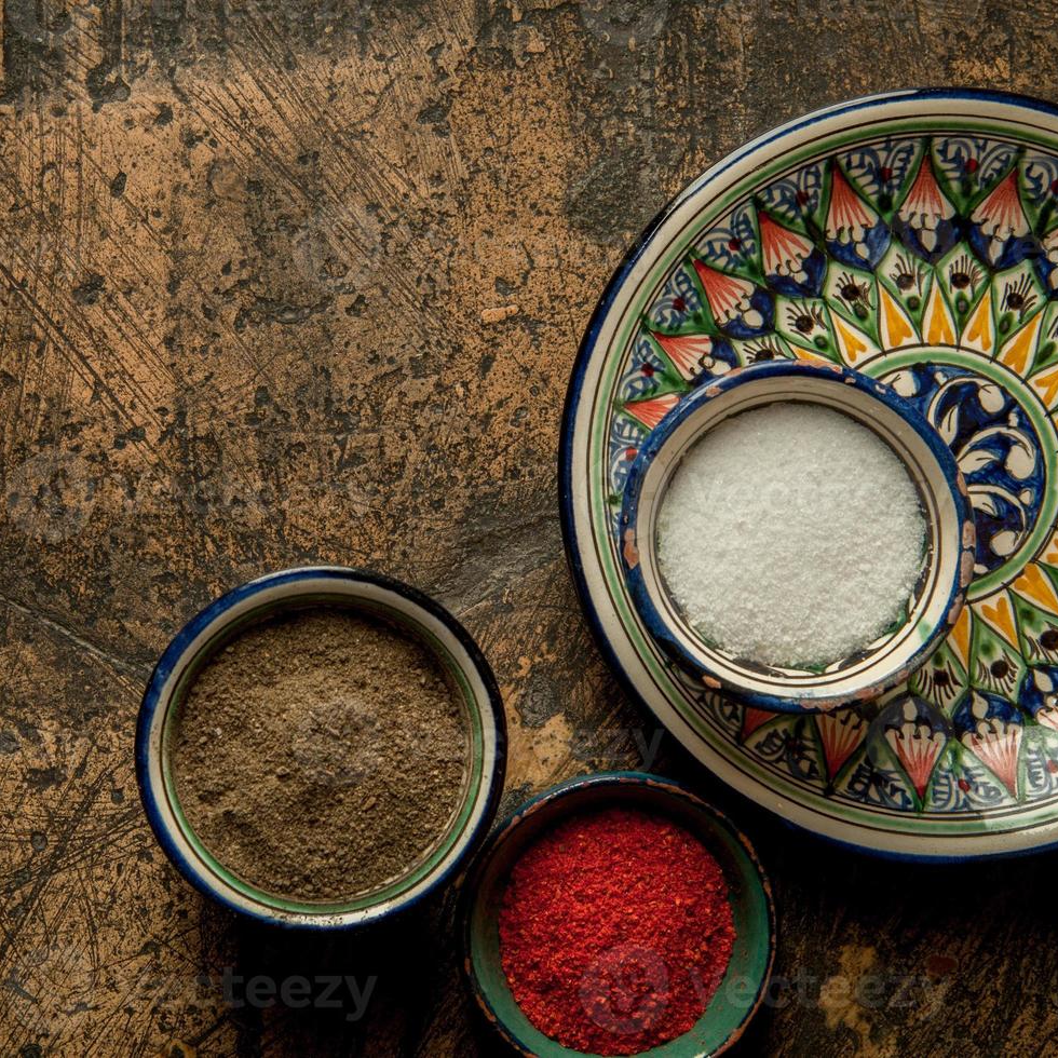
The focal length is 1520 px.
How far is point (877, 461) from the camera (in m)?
0.45
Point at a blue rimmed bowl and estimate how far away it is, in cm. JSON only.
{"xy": [343, 598], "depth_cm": 45.3}
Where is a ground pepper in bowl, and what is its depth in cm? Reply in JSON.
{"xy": [321, 754], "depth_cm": 44.8}
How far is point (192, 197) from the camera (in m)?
0.50
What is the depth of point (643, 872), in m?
0.46
